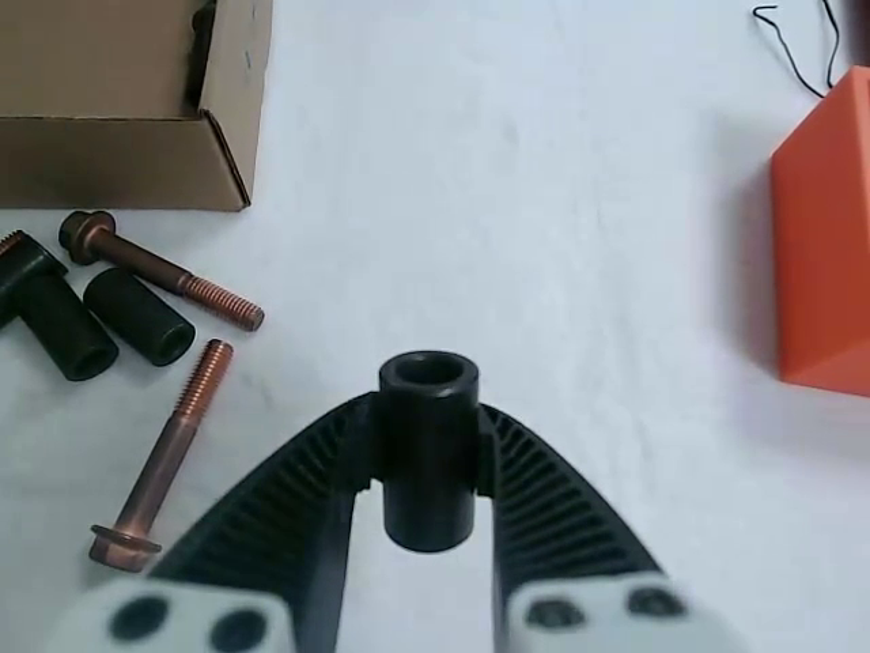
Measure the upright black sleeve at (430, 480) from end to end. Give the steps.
Real span ≈ 4.4 cm
Edges: (430, 351), (430, 551)
Apparent span = 551 − 351 = 200 px
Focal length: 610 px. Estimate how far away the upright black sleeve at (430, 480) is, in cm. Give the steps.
Distance from the camera = focal length × real span ÷ apparent span = 610 × 4.4 ÷ 200 = 13.4 cm
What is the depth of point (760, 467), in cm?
21.0
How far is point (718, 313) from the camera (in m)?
0.23
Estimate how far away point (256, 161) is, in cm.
24.0
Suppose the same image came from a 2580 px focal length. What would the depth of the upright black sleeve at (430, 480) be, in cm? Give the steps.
Distance from the camera = focal length × real span ÷ apparent span = 2580 × 4.4 ÷ 200 = 56.8 cm
